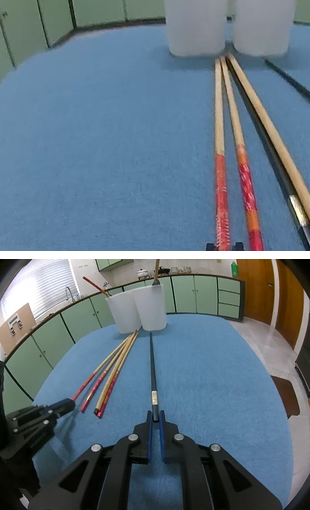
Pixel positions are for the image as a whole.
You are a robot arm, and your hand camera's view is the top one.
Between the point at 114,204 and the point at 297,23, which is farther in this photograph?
the point at 297,23

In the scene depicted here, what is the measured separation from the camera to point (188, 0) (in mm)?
271

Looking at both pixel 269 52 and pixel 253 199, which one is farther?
pixel 269 52

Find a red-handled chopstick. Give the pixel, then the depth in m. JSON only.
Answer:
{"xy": [220, 183], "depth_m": 0.159}

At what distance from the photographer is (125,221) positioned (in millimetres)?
155

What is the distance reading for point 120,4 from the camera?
6.827 ft

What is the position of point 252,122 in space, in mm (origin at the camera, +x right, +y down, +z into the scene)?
(75, -4, 210)

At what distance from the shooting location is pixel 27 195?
0.604ft

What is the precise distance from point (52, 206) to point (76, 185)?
0.02 m

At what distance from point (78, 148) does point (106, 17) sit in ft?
7.17

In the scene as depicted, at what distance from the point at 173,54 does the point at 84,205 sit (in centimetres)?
21.5

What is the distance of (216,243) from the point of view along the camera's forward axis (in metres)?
0.14

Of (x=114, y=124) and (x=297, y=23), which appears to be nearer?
(x=114, y=124)

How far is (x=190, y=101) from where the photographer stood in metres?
0.24

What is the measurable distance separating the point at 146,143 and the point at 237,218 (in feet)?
0.29

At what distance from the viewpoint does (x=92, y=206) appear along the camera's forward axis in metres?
0.17

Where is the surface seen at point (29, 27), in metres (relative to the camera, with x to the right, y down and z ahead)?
(-0.852, -0.667, 1.647)

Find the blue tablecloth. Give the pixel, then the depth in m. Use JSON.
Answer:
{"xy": [63, 166], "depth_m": 0.201}

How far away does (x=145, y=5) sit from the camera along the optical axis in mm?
2055
